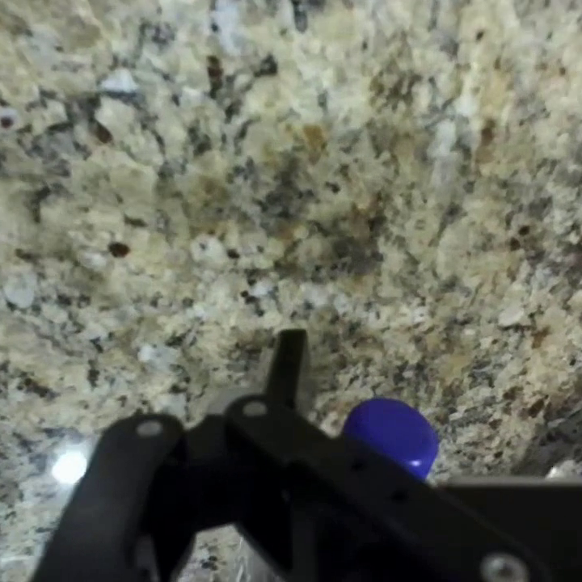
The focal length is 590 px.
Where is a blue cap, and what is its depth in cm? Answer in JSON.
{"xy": [387, 425], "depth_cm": 18.6}
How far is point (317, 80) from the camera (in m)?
0.16
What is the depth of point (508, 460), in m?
0.26
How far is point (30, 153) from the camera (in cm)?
15.2
